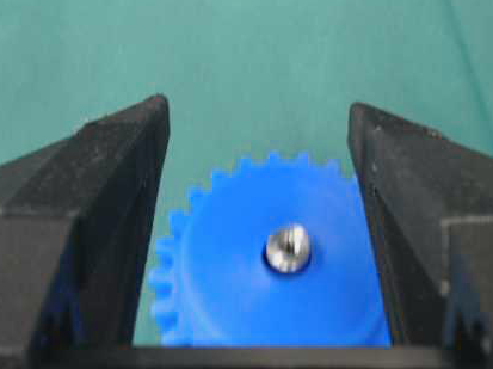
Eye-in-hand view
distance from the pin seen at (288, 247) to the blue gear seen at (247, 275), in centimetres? About 1.3 cm.
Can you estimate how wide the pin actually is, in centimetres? 1.3 cm, roughly.
